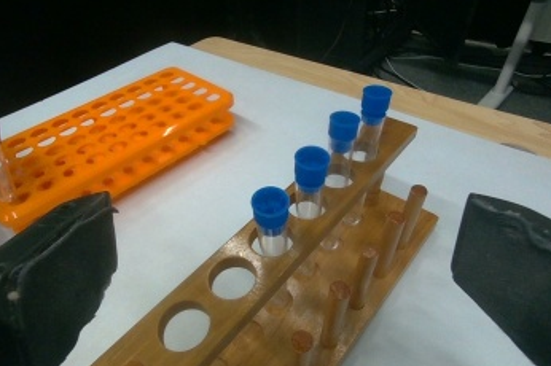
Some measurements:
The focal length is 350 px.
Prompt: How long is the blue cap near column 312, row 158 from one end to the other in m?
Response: 0.021 m.

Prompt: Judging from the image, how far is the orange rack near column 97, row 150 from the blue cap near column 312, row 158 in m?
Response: 0.231 m.

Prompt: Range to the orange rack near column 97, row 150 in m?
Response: 0.319 m.

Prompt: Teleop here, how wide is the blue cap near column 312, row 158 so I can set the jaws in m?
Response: 0.014 m.

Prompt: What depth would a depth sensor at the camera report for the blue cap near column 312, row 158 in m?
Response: 0.163 m.

